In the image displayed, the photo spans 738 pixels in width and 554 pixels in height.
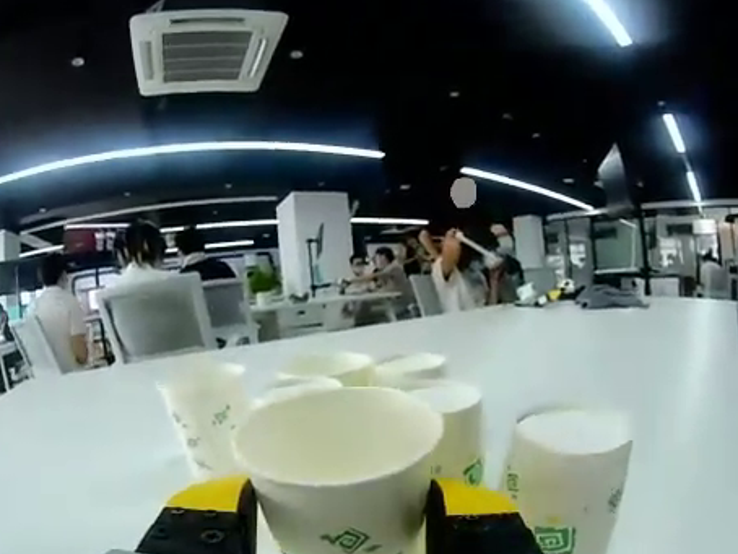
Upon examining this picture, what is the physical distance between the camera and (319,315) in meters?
2.625

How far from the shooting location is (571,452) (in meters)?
0.087

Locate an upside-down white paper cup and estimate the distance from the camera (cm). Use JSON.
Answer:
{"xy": [569, 484], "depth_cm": 8.3}

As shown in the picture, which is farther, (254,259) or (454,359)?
(254,259)

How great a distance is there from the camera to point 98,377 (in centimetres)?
56.2

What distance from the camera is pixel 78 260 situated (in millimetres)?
1795

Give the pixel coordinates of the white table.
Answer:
(28, 488)

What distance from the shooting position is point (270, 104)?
9.338ft

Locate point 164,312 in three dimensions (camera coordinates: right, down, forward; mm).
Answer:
(-704, 105, 1038)

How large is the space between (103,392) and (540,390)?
69.7cm

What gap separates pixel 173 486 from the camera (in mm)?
199

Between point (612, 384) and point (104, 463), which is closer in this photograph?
point (104, 463)

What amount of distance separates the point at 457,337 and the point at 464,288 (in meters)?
1.020

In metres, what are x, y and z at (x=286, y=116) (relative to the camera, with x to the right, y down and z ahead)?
(-0.779, -1.624, 3.096)

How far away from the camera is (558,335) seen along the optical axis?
65.2cm

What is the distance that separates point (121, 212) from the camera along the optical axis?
168.12 inches

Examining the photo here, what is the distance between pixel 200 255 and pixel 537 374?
195.4cm

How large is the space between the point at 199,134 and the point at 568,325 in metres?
3.640
